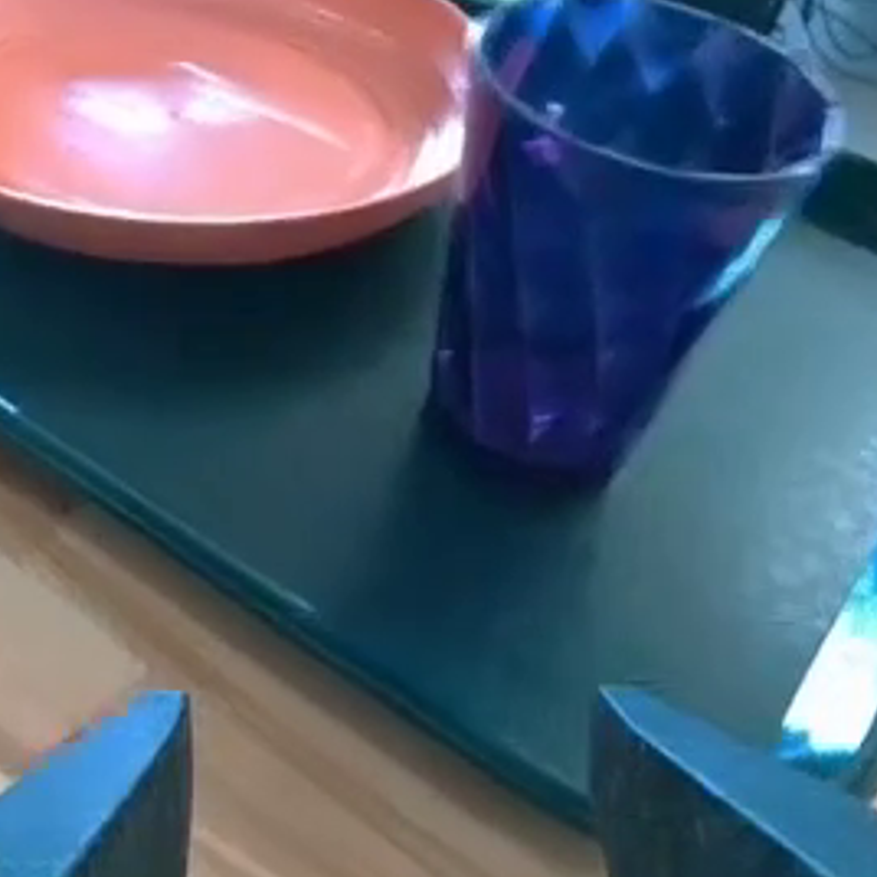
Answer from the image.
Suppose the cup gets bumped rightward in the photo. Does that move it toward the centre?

no

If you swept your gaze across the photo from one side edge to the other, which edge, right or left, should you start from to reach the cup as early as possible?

right

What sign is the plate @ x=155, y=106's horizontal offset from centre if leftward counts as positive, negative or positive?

positive

